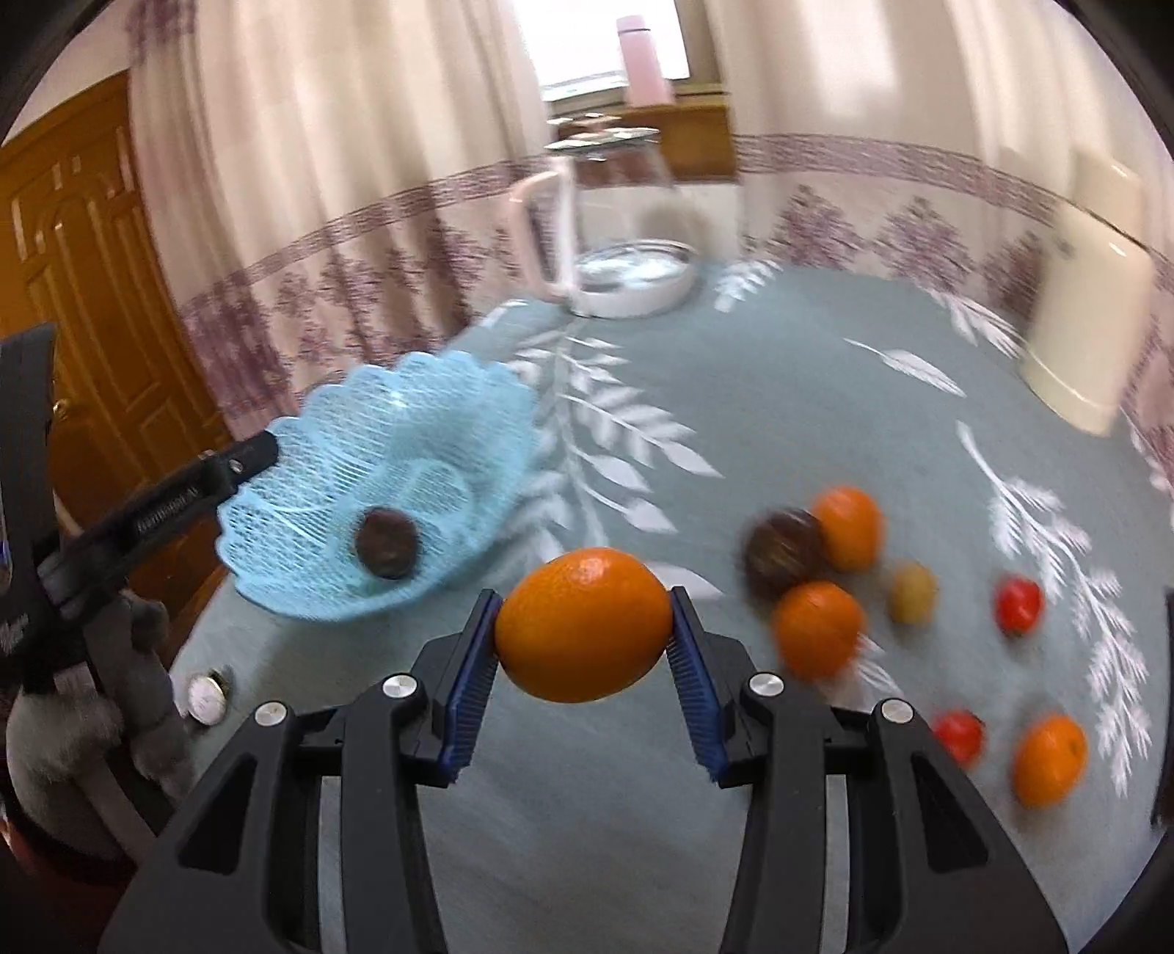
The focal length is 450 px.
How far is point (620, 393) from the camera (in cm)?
33.2
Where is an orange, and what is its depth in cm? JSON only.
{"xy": [585, 624], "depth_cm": 9.4}
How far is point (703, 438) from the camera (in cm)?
28.1
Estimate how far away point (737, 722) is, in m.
0.067
